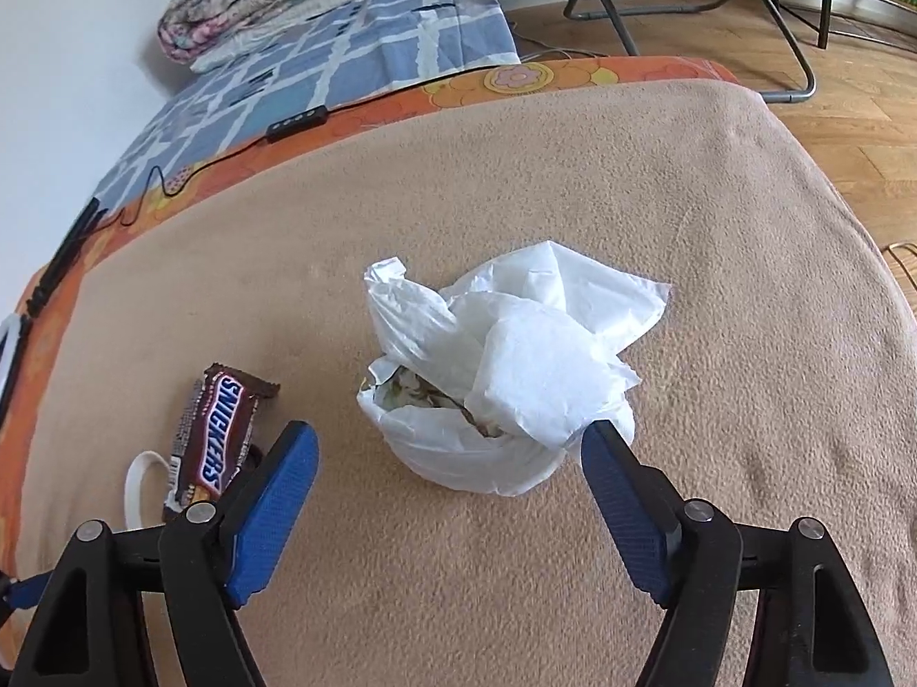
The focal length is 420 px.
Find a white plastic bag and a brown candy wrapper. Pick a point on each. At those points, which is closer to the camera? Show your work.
White plastic bag: at (491, 379), depth ≈ 11.3 cm
Brown candy wrapper: at (211, 447), depth ≈ 16.6 cm
Compare the depths: 11.3 < 16.6
Answer: white plastic bag
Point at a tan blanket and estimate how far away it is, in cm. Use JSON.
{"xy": [422, 615], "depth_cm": 12.4}
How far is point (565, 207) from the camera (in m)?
0.21
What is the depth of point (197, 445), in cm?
16.8
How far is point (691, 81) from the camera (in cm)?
24.1
